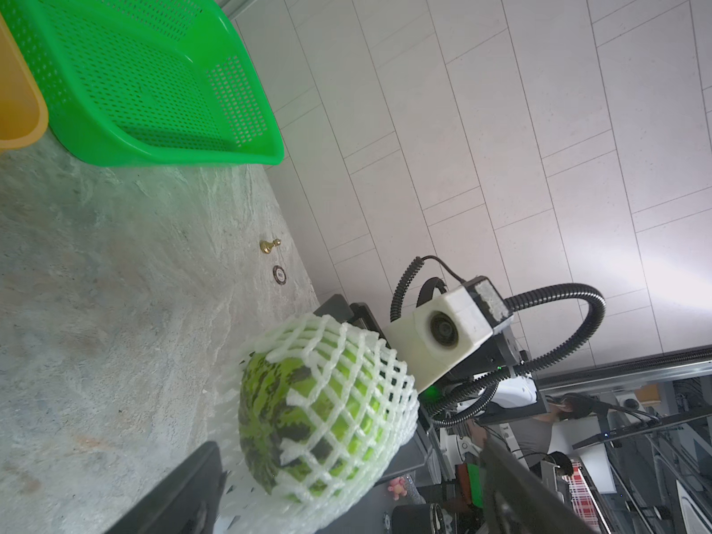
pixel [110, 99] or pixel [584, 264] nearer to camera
pixel [110, 99]
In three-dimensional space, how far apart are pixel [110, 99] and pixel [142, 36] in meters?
0.144 m
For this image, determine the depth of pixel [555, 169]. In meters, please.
0.591 m
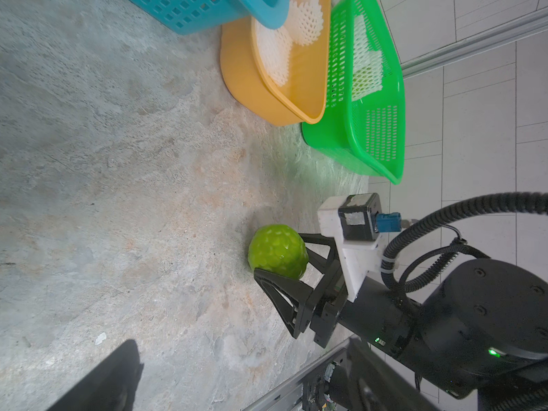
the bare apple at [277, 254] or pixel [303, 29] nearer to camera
the bare apple at [277, 254]
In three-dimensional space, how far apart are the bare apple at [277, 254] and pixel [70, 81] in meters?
0.234 m
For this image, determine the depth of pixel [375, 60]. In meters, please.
0.439 m
